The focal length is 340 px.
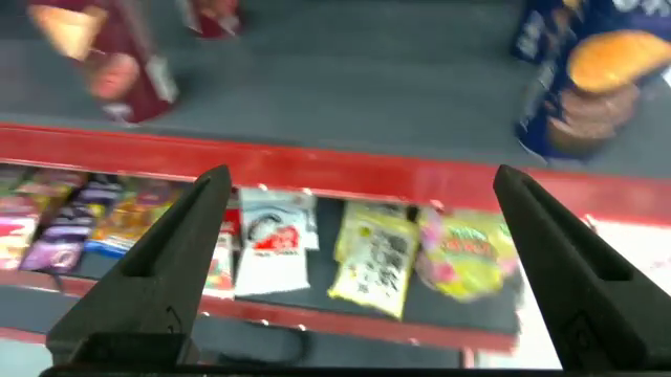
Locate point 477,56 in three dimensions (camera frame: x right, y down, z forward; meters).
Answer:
(0.155, -0.146, 0.379)

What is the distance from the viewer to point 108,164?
0.318 m

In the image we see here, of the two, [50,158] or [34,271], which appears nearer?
[50,158]

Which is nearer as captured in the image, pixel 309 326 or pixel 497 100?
pixel 497 100

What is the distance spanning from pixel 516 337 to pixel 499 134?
49.2 centimetres

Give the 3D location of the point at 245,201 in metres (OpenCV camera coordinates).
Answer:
(-0.190, 0.027, 0.728)

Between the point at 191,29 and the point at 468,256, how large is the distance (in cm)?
52.8

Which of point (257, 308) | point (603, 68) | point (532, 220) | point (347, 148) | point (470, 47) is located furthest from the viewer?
point (257, 308)

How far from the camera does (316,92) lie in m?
0.339

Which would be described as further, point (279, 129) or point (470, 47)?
point (470, 47)

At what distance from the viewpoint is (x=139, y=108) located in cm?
29.7

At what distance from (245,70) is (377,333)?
1.708 ft

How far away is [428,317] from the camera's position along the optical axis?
25.08 inches

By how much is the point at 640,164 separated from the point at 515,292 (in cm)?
46.5

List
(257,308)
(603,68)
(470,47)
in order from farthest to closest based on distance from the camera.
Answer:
(257,308), (470,47), (603,68)

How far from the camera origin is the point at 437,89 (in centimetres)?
34.0

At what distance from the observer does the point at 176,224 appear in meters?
0.093

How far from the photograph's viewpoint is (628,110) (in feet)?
0.761

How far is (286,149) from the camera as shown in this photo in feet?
0.937

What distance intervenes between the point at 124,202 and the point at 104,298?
2.633 feet

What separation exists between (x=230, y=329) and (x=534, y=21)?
972 mm

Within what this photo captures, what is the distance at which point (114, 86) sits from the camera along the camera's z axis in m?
0.275

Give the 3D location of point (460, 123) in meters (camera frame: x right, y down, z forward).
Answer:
(0.109, -0.058, 0.305)
